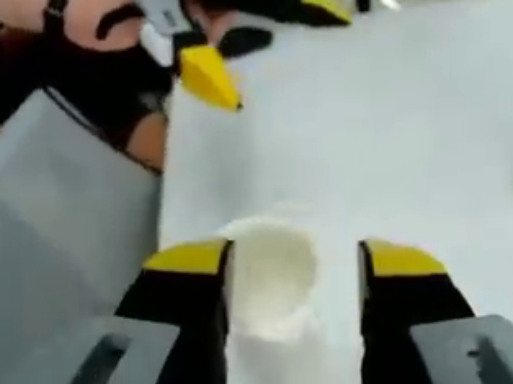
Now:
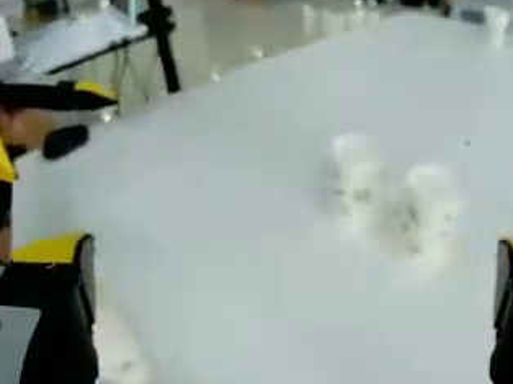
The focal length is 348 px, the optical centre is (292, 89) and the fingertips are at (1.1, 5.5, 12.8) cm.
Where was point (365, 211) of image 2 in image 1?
out of view
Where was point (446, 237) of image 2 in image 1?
out of view
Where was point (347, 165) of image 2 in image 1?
out of view
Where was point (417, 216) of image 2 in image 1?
out of view
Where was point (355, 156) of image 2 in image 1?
out of view
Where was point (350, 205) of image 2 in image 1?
out of view
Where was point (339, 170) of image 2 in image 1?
out of view
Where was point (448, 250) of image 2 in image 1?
out of view
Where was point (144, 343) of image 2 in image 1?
[306, 285]
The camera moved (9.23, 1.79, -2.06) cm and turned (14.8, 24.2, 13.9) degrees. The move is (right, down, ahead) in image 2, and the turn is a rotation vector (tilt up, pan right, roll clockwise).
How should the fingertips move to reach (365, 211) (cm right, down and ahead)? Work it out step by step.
In image 1: out of view, so can't triangulate
Estimated depth ~ 32.7 cm
Right of the camera ~ 7.2 cm
Down from the camera ~ 12.2 cm
Offset = (right, down, depth) - fingertips = (7.2, 12.2, 32.7) - (1.1, 5.5, 12.8) = (6.1, 6.7, 19.9) cm
Is that point where the fingertips would close? no
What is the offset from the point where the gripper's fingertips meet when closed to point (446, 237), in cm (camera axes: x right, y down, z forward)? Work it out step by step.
In image 1: out of view, so can't triangulate
Estimated depth ~ 26.4 cm
Right of the camera ~ 13.5 cm
Down from the camera ~ 13.1 cm
Offset = (right, down, depth) - fingertips = (13.5, 13.1, 26.4) - (1.1, 5.5, 12.8) = (12.4, 7.6, 13.6) cm
Is that point where the fingertips would close? no
